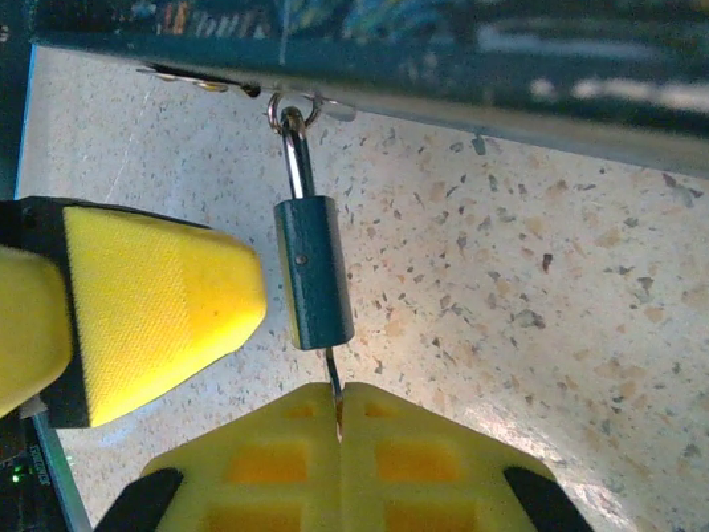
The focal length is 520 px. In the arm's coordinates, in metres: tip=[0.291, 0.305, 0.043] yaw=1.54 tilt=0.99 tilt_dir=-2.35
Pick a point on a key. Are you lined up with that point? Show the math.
Key: at (334, 388)
Going straight down, the gripper lands at: (454, 388)
Gap right in the image ≈ 0.004 m
Gap up in the image ≈ 0.005 m
Image right, in the arm's axes = (cos(yaw), sin(yaw)) = (cos(1.54), sin(1.54)) = (0.031, 1.000)
Image up, in the arm's axes = (-sin(yaw), cos(yaw)) = (-1.000, 0.031)
Move = gap right × image right + gap up × image up = 0.004 × (0.031, 1.000) + 0.005 × (-1.000, 0.031) = (-0.005, 0.004) m
Target = tip + move = (0.291, 0.305) + (-0.005, 0.004) = (0.286, 0.309) m
Length of the move = √((-0.005)² + 0.004²) = 0.006 m
Lined up (within 0.02 m)? 0.006 < 0.02, so yes
